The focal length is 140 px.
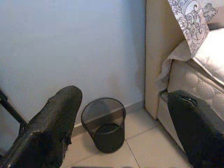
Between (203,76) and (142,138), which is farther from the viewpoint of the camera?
(142,138)

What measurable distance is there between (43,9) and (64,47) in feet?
0.55

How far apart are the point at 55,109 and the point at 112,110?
887 mm

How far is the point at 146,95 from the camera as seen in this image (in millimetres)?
960

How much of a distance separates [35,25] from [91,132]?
575 millimetres

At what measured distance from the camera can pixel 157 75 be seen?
733 millimetres

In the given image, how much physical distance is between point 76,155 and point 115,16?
2.704 ft

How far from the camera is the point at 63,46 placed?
65.3 centimetres

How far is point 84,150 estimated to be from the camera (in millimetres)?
892

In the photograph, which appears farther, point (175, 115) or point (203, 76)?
point (203, 76)

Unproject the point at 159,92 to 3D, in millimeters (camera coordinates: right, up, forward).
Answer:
(257, -45, 808)

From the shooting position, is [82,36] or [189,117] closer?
[189,117]

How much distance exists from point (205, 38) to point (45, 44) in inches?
25.42

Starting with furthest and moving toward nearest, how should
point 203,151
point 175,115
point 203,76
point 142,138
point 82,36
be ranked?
1. point 142,138
2. point 82,36
3. point 203,76
4. point 175,115
5. point 203,151

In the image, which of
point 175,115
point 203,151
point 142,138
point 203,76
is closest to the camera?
point 203,151

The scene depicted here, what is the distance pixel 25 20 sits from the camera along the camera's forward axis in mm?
545

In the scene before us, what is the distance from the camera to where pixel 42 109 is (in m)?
0.07

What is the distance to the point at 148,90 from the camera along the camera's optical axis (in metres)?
0.91

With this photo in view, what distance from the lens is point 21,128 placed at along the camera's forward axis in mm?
705

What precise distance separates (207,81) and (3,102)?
84.2 centimetres

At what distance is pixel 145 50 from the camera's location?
837 millimetres

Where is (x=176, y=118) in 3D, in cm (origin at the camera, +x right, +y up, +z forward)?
(3.8, -2.1, 8.8)

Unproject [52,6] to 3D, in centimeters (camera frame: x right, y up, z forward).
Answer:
(-24.1, 30.7, 55.3)
